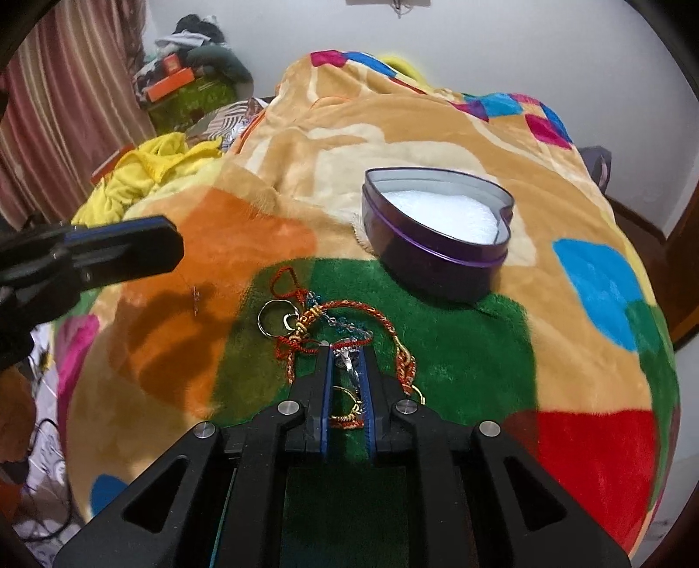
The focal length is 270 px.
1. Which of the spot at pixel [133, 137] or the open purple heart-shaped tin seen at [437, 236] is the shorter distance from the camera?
the open purple heart-shaped tin seen at [437, 236]
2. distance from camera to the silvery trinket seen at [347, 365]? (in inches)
4.6 in
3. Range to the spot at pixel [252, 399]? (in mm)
107 mm
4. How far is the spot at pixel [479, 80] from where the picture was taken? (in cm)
87.5 cm
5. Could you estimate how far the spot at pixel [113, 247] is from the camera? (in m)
0.066 m
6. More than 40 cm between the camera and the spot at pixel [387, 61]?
yes
